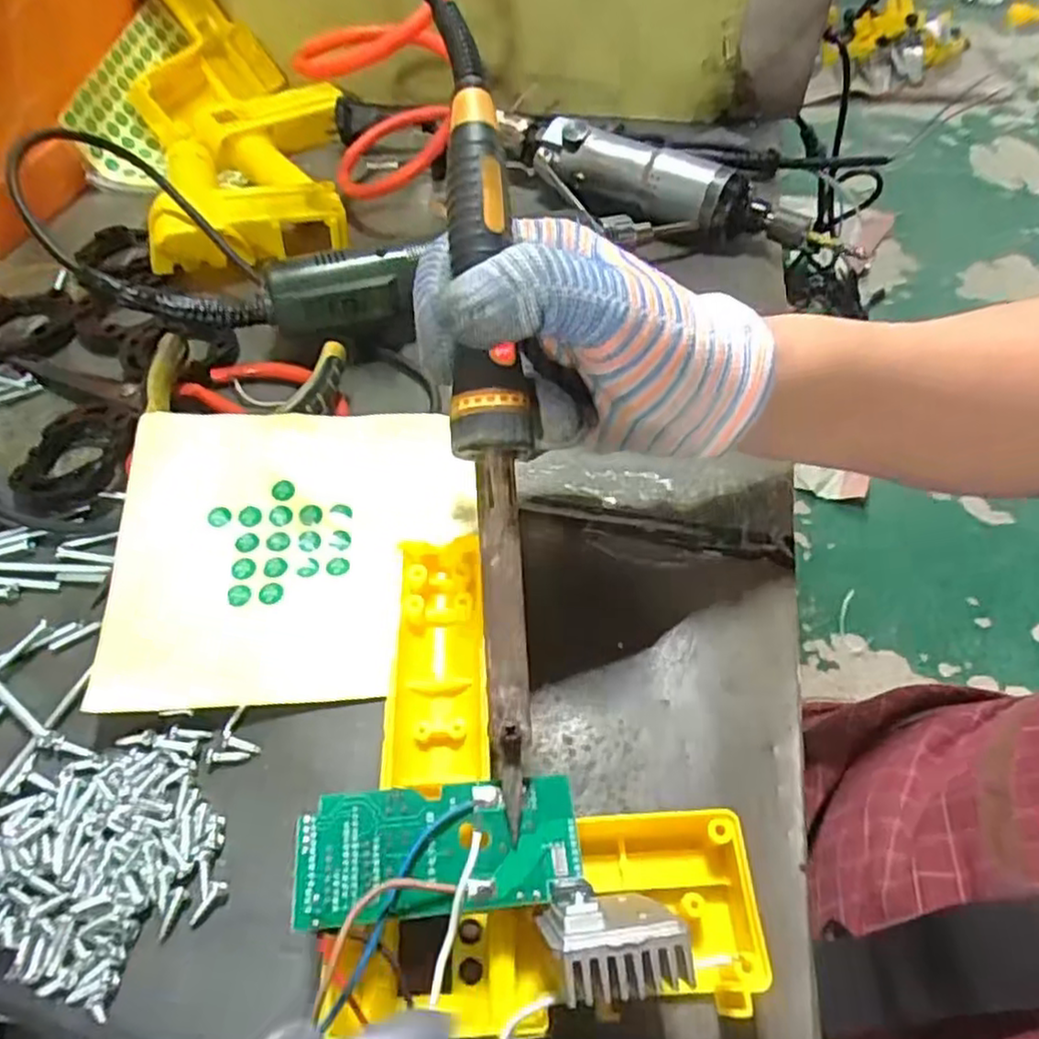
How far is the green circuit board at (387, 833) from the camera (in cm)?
19.5
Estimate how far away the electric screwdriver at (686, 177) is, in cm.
44.2
